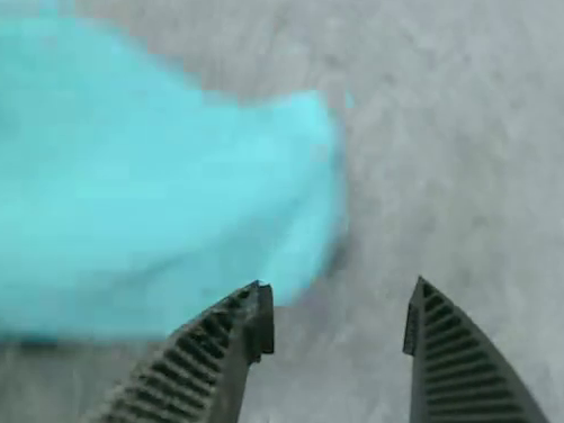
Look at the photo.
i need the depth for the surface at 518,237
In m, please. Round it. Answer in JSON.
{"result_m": 0.26}
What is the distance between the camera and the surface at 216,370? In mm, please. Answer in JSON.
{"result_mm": 102}
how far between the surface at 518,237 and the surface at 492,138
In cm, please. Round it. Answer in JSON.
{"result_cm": 5}
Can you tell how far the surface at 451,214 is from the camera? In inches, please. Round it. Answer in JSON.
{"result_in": 10}
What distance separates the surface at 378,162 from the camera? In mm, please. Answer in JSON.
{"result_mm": 252}
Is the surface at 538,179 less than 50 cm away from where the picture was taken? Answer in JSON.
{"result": true}
